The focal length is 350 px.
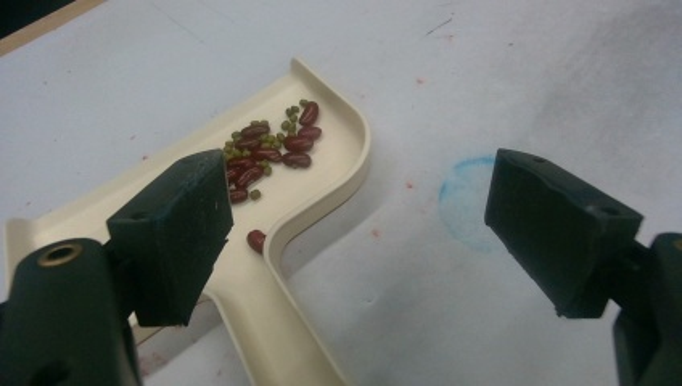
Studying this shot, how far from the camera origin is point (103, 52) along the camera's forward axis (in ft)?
0.926

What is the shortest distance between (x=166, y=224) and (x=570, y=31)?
0.783ft

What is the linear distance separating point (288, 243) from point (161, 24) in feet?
0.803

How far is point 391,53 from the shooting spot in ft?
0.718

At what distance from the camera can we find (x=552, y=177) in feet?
0.262

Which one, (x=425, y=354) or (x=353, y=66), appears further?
(x=353, y=66)

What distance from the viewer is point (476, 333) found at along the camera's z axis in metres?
0.126

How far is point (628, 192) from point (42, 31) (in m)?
0.508

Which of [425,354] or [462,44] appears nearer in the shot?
[425,354]

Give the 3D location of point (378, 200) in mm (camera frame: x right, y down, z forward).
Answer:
(18, 4, 163)

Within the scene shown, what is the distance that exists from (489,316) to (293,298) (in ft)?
0.244

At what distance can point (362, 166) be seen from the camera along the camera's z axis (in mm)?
159

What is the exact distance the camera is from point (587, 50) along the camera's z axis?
0.629ft

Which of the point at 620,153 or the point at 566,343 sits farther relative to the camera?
the point at 620,153

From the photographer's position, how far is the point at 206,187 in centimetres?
8.7

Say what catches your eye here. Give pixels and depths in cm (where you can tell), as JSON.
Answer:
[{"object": "beans", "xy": [274, 148], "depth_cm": 18.6}, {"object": "faint blue ring", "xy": [470, 200]}, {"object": "dustpan", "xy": [346, 137], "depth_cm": 18.7}]

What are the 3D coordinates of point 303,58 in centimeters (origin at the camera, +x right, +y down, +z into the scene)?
(-2.4, -8.9, 23.2)

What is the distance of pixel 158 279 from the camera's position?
0.070 meters
